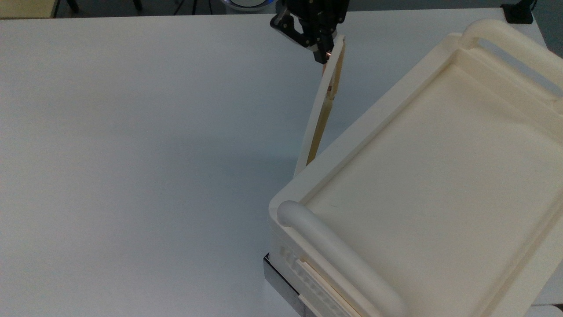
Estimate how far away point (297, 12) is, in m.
0.52
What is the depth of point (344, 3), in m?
0.55
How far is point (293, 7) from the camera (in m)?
0.51
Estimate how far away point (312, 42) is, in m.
0.56
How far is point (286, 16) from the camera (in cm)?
51.7
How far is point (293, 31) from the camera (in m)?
0.53
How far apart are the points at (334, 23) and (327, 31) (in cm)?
1.4
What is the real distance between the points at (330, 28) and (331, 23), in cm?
0.7
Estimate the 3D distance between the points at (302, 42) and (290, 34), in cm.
2.5
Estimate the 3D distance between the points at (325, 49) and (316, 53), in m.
0.03
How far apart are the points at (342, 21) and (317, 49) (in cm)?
5.3
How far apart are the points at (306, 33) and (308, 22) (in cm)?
1.8
